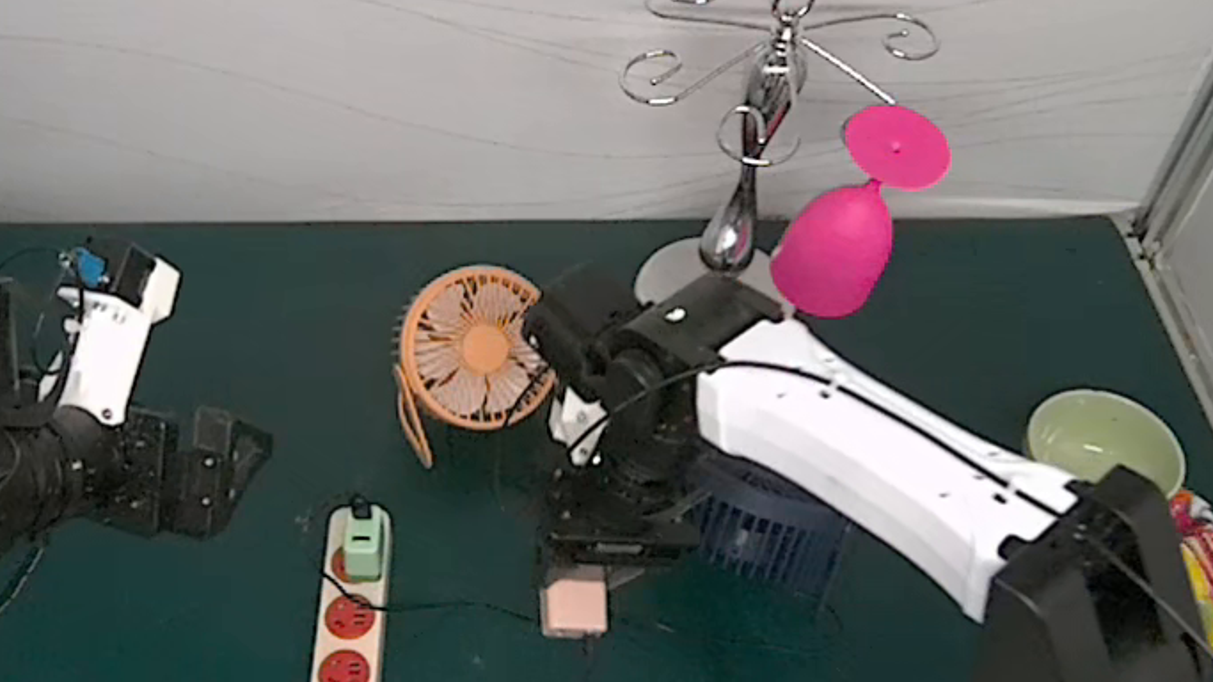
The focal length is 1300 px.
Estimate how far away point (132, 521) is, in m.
0.669
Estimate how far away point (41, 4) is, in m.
1.076
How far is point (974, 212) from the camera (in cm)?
124.9
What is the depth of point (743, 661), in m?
0.956
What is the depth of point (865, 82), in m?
0.936
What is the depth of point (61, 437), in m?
0.635
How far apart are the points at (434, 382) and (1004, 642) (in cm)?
55.8
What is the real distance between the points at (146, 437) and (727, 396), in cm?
29.3
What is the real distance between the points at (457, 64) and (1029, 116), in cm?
52.2
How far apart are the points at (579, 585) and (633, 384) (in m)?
0.244
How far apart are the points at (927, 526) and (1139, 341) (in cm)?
71.6
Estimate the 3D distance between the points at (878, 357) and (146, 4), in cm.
69.5
